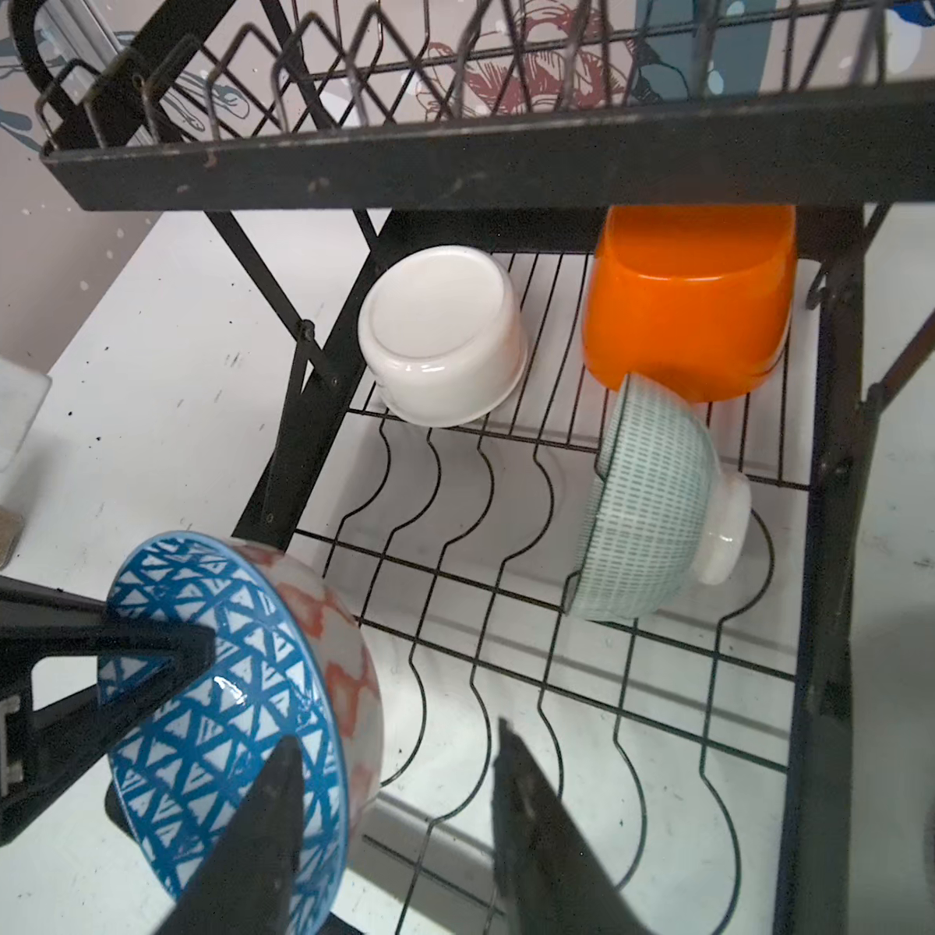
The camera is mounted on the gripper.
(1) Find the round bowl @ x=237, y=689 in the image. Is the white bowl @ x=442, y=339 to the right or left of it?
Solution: right
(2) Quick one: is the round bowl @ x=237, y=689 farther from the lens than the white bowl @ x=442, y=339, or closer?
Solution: closer
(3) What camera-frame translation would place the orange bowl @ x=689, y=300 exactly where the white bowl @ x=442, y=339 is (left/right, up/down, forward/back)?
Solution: left 11.5 cm, down 0.6 cm, forward 5.7 cm
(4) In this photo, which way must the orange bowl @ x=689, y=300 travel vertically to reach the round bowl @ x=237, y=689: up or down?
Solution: down
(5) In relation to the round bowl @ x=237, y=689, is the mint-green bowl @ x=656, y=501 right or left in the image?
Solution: right
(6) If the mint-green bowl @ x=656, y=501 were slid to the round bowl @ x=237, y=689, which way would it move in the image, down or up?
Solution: down
